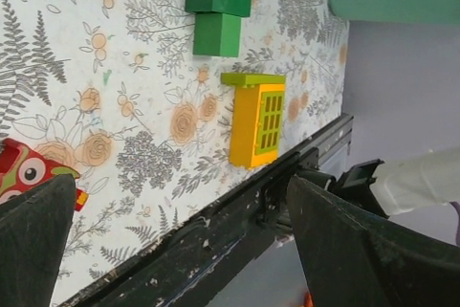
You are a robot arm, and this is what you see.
Q: What gripper opening do I need for the blue-and-green block at <216, 29>? (Unit: centimeters)
A: roughly 4.3cm
